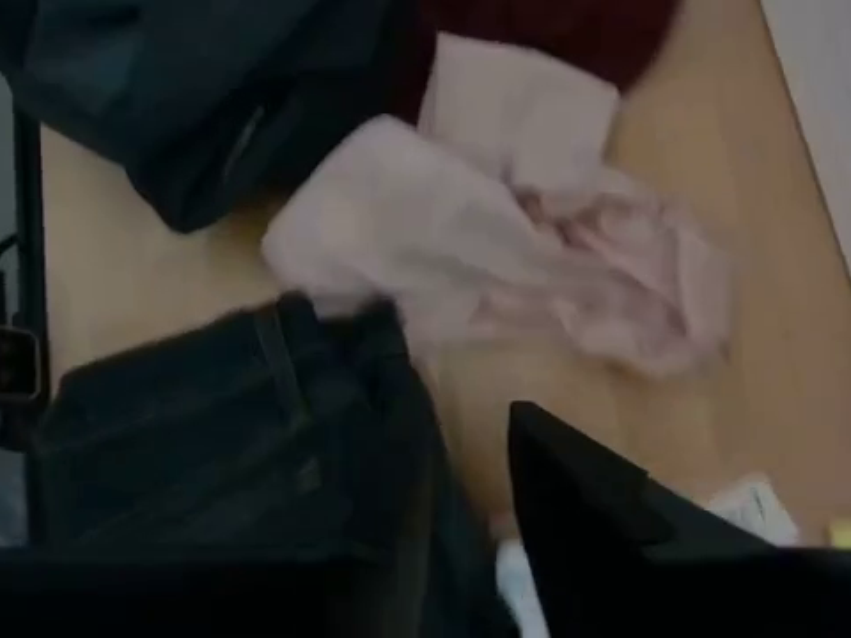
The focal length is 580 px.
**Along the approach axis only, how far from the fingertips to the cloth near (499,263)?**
21.0 centimetres

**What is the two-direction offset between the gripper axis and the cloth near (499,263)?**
right 3.4 centimetres, down 2.4 centimetres

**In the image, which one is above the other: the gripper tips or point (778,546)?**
the gripper tips

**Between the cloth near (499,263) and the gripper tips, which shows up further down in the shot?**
the gripper tips

